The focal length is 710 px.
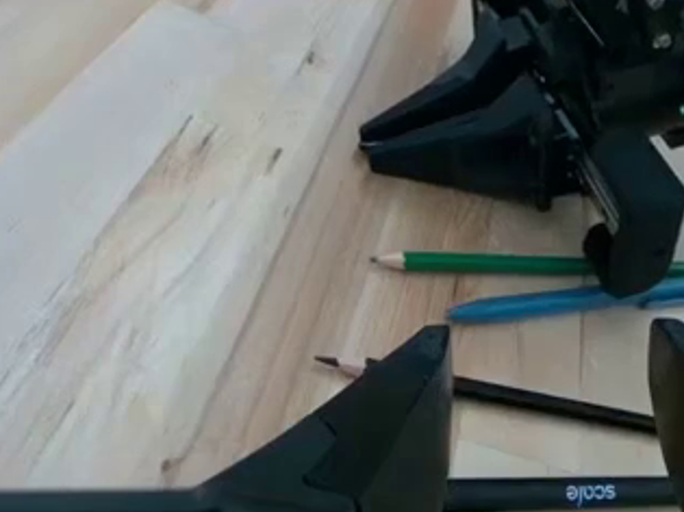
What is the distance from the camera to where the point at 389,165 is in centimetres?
30.2

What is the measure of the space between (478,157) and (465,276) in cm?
5.2

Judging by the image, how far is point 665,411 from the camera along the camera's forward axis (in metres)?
0.091

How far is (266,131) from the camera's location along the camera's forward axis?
30.6 centimetres

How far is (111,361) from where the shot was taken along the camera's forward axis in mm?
222

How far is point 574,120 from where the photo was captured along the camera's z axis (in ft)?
0.898

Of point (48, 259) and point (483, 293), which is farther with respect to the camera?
point (483, 293)

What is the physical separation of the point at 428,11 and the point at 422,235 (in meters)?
0.186

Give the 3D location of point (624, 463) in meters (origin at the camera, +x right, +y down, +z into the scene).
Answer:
(0.100, 0.074, 0.238)

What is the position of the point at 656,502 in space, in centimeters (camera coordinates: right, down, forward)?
(10.6, 8.4, 22.6)

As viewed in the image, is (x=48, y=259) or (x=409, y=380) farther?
(x=48, y=259)

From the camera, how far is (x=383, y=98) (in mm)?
344

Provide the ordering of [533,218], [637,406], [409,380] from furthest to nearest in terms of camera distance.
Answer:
[533,218] → [637,406] → [409,380]

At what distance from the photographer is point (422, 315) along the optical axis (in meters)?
0.261

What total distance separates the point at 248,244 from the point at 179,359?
5.3cm

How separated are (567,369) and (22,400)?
0.581 ft

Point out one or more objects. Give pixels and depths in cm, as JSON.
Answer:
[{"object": "green pencil", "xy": [543, 263], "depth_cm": 28.9}, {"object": "teal-blue pen", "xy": [574, 296], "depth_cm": 27.8}]

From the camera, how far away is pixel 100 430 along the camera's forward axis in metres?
0.209
